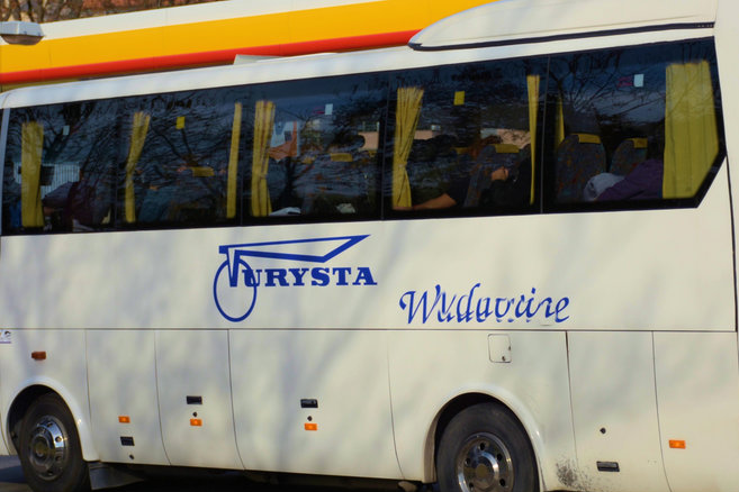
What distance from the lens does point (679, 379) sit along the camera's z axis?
921cm

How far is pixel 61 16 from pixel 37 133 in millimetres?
40524

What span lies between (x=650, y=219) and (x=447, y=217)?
1652 mm

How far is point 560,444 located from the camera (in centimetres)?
982

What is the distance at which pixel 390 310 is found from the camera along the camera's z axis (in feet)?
35.6

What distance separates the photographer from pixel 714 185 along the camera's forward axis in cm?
905

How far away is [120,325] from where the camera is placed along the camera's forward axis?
1268 cm

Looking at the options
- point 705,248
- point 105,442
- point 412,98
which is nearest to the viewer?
point 705,248

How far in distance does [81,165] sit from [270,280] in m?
2.31

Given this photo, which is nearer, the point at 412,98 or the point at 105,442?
the point at 412,98

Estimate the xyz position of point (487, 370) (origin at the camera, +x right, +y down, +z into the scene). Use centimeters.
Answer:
(76, 80, 1024)

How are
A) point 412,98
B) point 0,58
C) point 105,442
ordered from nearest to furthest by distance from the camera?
1. point 412,98
2. point 105,442
3. point 0,58

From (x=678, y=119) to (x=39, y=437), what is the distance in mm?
6462

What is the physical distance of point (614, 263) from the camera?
9586 millimetres

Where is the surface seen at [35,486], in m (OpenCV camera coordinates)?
(-2.78, 2.01, 13.26)

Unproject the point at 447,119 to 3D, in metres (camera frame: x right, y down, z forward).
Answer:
(0.53, -0.86, 10.68)

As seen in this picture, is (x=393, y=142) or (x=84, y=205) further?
(x=84, y=205)

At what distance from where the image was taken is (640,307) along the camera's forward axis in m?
9.44

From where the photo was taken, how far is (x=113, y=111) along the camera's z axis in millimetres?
12942

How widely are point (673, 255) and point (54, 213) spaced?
19.5 feet

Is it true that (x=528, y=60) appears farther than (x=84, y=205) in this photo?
No

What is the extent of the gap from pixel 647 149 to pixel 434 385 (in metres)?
2.22

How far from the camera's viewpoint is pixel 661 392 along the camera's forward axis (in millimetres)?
9309
